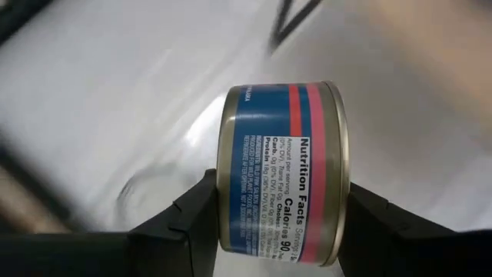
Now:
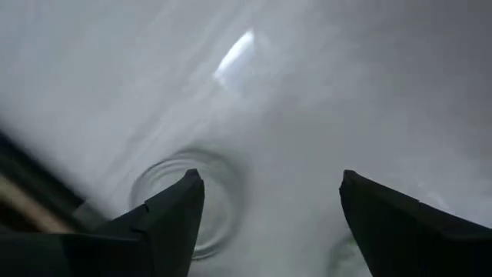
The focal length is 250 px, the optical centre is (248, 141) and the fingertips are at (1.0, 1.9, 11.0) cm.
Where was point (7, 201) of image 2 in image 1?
[4, 210]
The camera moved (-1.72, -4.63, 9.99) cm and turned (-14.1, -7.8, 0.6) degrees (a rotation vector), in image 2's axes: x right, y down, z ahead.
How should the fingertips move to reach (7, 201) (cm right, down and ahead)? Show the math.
Match in image 1: (4, 210)
Lens distortion: small
Without the rotation = (4, 210) rotated by (14.1, 7.8, -0.6) degrees = (70, 145)
Shift in x = 70 - 7 = 63 px
Pixels from centre = 70 - 248 = -178 px
Depth = (focal length * move right - pixels from centre * move ahead) / shift = (250 * (-1.72) - (-178) * 9.99) / 63 = (-430 - (-1778.22)) / 63 = 1348.22 / 63 = 21.4 cm
Right of the camera: about -20.9 cm
Down from the camera: about 5.3 cm
From the fingertips = (right, down, depth) - fingertips = (-20.9, 5.3, 21.4) - (1.0, 1.9, 11.0) = (-21.9, 3.4, 10.4) cm
Between the fingers? no
